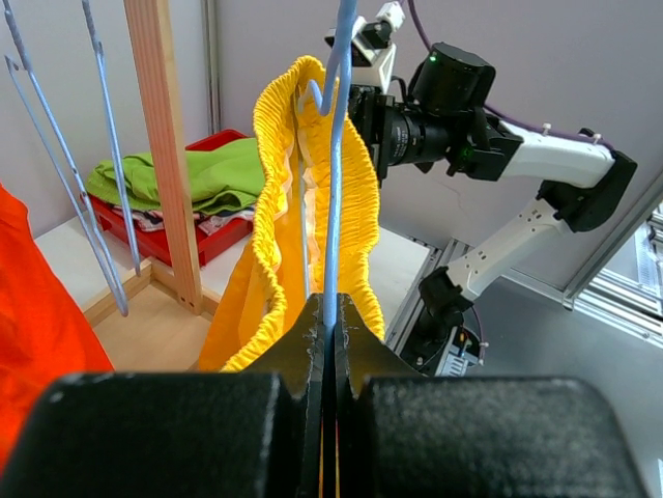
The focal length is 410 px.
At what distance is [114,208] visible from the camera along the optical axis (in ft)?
2.718

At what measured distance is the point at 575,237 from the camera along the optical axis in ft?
2.812

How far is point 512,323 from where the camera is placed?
0.845 metres

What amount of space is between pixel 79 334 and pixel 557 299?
939mm

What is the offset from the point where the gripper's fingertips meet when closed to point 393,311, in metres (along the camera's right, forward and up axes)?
(0.122, 0.674, -0.113)

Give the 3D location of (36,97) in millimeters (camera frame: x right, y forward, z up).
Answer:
(-529, 711, 266)

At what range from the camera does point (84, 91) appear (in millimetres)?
782

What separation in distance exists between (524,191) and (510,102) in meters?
0.199

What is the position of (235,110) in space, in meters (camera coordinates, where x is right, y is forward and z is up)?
(-0.274, 1.117, 0.379)

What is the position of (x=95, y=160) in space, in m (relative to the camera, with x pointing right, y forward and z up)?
(-0.518, 0.868, 0.188)

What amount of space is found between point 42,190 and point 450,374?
2.820 ft

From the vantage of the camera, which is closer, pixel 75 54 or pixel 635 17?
pixel 635 17

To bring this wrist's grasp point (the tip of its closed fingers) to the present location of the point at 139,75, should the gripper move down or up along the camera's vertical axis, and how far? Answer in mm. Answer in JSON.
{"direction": "up", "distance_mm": 214}

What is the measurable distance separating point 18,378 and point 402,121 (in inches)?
18.24

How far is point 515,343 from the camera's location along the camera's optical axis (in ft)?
2.646

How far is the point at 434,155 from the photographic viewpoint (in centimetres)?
44.8

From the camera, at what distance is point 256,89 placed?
3.435 feet

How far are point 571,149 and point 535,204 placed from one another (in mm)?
130

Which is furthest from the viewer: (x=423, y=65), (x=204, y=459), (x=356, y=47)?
(x=423, y=65)

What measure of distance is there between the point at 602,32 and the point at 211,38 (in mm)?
840

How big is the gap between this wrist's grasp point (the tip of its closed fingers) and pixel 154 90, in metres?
0.422

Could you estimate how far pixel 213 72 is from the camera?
1.056 metres

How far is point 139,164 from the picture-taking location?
828 mm

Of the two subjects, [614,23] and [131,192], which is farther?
[131,192]

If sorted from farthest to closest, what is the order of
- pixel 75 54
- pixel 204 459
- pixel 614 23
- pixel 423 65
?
pixel 75 54
pixel 614 23
pixel 423 65
pixel 204 459

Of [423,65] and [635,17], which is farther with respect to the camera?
[635,17]

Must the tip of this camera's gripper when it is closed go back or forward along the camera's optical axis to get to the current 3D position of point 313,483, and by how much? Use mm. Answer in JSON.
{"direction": "back", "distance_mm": 77}
